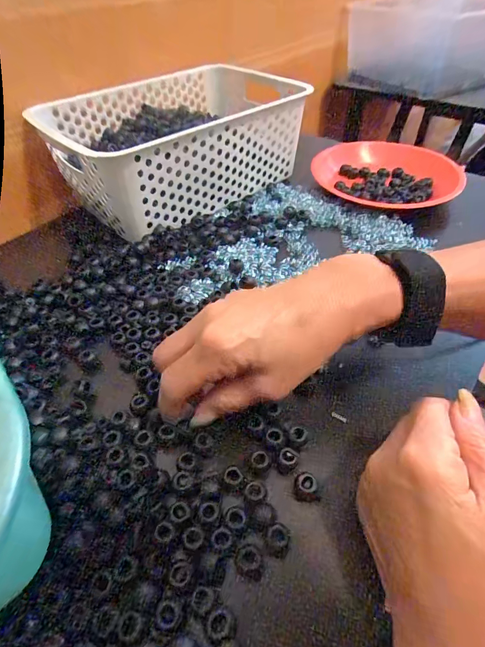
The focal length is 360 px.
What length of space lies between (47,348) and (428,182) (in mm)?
500

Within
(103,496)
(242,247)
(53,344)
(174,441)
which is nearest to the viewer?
(103,496)

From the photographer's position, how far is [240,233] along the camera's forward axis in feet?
1.378

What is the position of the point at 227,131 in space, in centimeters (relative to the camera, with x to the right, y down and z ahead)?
(-1.7, -21.5, 40.1)

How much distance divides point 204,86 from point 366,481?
2.035 feet

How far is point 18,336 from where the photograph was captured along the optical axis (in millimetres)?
319

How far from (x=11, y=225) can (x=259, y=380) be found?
455mm

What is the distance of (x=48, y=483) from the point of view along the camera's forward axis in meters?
0.222

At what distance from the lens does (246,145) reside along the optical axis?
43.1 centimetres

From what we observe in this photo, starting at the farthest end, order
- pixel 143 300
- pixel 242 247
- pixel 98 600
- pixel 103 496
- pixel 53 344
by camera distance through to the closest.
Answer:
pixel 242 247
pixel 143 300
pixel 53 344
pixel 103 496
pixel 98 600

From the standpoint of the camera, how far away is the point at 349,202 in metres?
0.442

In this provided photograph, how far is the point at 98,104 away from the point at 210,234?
26.7 centimetres

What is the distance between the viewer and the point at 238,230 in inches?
16.62

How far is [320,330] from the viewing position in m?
0.203

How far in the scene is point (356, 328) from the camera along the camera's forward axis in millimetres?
205

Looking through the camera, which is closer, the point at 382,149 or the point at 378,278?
the point at 378,278

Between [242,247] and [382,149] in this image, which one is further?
[382,149]

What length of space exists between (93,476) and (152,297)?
175 millimetres

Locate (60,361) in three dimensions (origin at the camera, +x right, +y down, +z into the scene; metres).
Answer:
(-0.153, 0.032, 0.300)

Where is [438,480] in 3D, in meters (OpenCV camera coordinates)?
(0.091, 0.073, 0.167)

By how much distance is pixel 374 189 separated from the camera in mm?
470

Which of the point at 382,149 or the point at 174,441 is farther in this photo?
the point at 382,149

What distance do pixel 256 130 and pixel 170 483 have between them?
1.288ft
